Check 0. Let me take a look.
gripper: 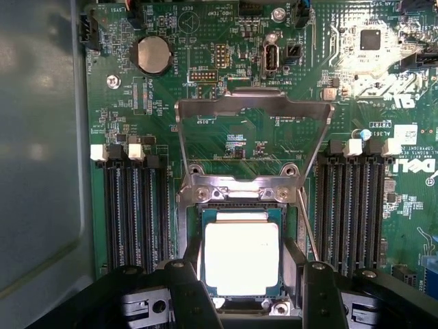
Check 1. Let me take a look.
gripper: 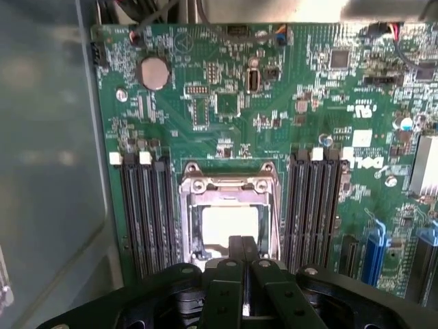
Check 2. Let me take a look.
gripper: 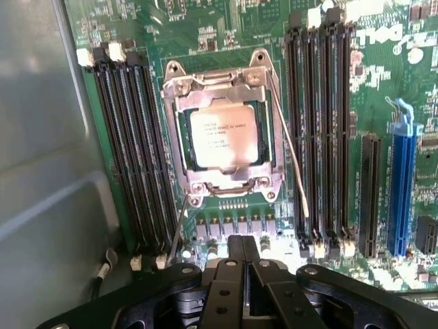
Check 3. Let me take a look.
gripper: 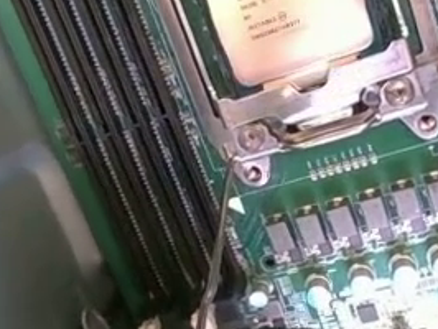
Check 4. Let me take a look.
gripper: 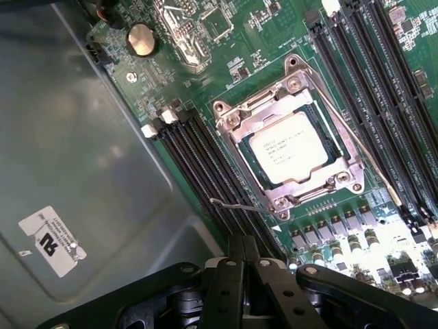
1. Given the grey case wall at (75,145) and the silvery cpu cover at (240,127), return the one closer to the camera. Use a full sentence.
From the camera's viewpoint, the closer of the grey case wall at (75,145) and the silvery cpu cover at (240,127) is the grey case wall.
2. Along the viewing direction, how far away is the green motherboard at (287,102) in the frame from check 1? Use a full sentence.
From the lens, the green motherboard at (287,102) in the frame from check 1 is about 0.184 m away.
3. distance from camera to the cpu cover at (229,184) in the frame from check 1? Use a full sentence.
The cpu cover at (229,184) in the frame from check 1 is at a depth of 0.196 m.
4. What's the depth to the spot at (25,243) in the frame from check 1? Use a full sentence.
The spot at (25,243) in the frame from check 1 has a depth from the camera of 0.119 m.
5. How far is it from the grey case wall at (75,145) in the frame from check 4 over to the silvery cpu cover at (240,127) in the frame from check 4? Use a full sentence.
Measured in 3D, the distance from the grey case wall at (75,145) in the frame from check 4 to the silvery cpu cover at (240,127) in the frame from check 4 is 0.102 m.
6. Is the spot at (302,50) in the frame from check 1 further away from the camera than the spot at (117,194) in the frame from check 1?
no
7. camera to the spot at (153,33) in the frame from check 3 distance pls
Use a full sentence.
By my estimate, the spot at (153,33) in the frame from check 3 is 0.202 m from the camera.
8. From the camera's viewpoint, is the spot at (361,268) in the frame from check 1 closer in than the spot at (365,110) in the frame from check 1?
no
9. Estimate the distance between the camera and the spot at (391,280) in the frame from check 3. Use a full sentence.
The depth at the spot at (391,280) in the frame from check 3 is 0.212 m.
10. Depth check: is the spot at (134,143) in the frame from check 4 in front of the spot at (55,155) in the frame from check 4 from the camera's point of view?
no
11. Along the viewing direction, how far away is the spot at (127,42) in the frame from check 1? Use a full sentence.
Seen from the camera, the spot at (127,42) in the frame from check 1 lies at a depth of 0.174 m.
